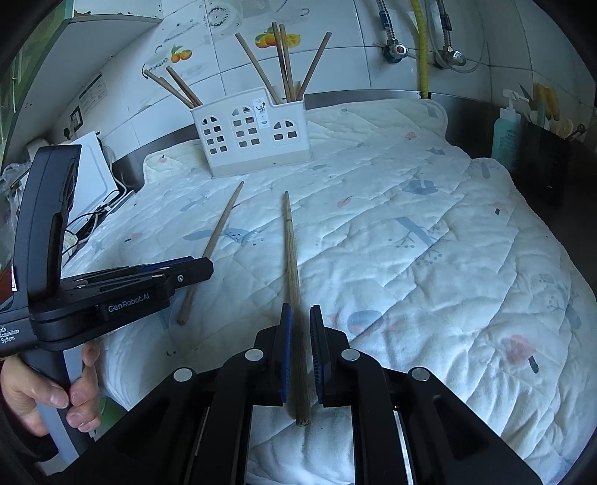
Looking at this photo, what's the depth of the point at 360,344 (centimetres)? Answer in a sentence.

In camera coordinates, the point at 360,344 has a depth of 11.5 centimetres.

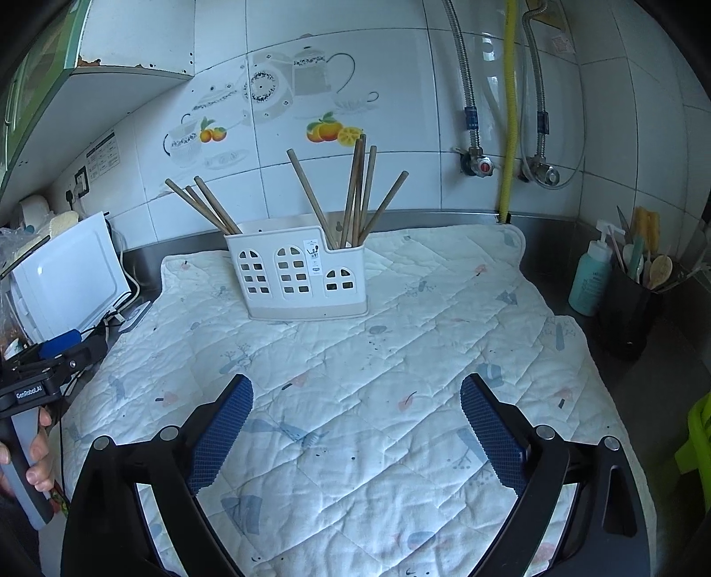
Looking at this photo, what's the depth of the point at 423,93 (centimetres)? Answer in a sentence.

In camera coordinates, the point at 423,93 has a depth of 35.8 centimetres.

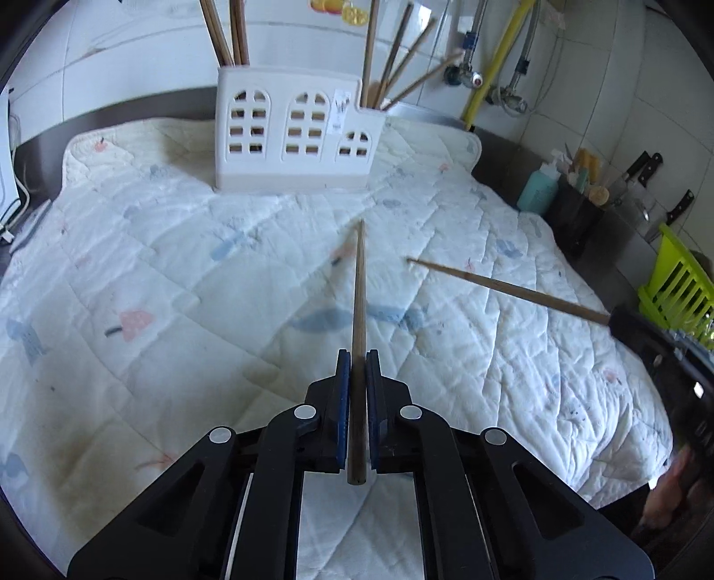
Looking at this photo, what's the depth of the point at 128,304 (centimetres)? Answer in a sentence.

In camera coordinates, the point at 128,304 has a depth of 14.2 centimetres.

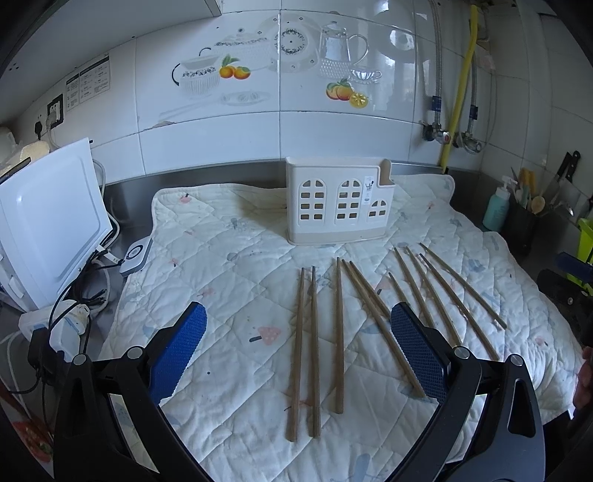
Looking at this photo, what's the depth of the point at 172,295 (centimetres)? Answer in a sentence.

In camera coordinates, the point at 172,295 has a depth of 28.9 centimetres.

